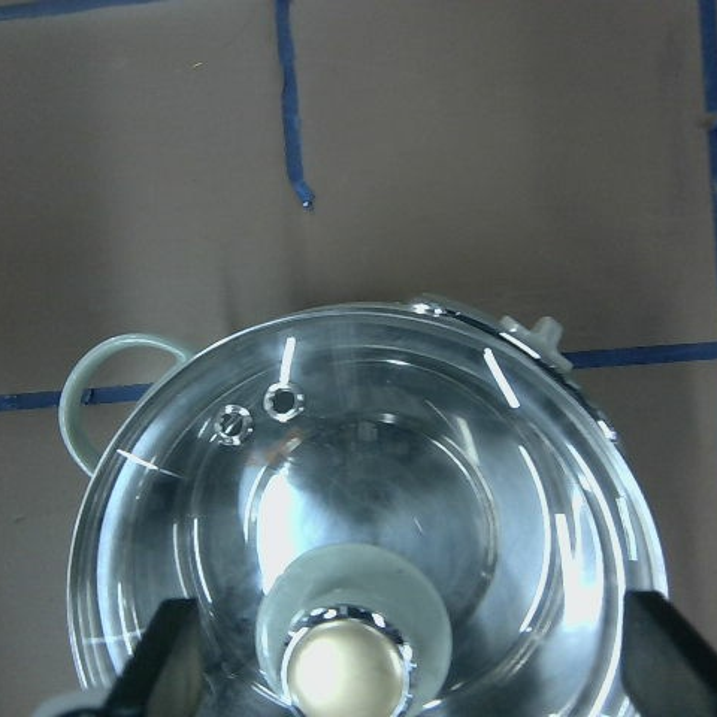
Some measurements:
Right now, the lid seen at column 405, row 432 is 7.8 inches from the gripper tips.
